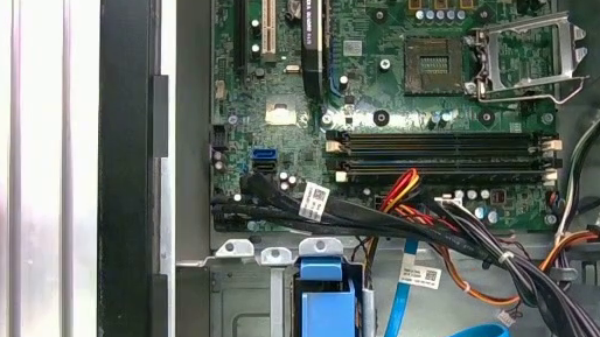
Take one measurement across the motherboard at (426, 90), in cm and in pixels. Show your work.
True size ≈ 23.4 cm
Edges: (214, 88), (552, 92)
Size in pixels = √((552 − 214)² + (92 − 88)²) = 338 px
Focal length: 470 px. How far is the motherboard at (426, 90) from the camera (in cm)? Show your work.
Depth = focal length × true size / size in pixels = 470 × 23.4 / 338 = 32.5 cm
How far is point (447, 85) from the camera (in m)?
0.326
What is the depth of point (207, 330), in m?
0.326
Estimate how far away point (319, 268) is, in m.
0.179
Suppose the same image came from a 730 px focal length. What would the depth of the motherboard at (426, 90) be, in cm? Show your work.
Depth = focal length × true size / size in pixels = 730 × 23.4 / 338 = 50.5 cm
